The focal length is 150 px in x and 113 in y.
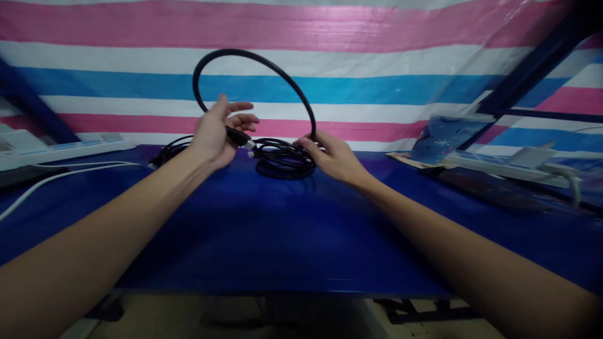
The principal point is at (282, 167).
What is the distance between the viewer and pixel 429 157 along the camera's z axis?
1.219 ft

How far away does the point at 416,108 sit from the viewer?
392 mm

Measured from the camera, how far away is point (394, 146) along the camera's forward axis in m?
0.498

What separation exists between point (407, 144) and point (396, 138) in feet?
0.296

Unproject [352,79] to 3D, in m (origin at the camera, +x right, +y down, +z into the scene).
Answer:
(0.169, -0.282, 0.358)

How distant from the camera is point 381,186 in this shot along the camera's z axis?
0.177 m

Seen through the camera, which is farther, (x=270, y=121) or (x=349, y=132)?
(x=270, y=121)

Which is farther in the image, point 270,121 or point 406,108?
point 270,121

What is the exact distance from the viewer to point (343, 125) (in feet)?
1.376

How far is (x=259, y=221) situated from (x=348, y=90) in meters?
0.462

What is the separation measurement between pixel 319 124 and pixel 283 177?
0.241 metres

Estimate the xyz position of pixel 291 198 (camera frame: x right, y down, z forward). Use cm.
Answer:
(2.1, 8.8, 32.2)

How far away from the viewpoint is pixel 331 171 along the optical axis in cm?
19.4

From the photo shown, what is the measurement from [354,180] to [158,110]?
22.24 inches

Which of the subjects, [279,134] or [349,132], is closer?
[349,132]

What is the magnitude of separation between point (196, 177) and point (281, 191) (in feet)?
0.642

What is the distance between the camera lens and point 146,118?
439 millimetres

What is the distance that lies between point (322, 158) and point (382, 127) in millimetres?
345

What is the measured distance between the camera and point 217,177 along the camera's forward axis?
35.7 centimetres

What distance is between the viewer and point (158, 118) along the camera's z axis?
1.449 feet

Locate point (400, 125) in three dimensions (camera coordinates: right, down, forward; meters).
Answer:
(0.333, -0.157, 0.417)
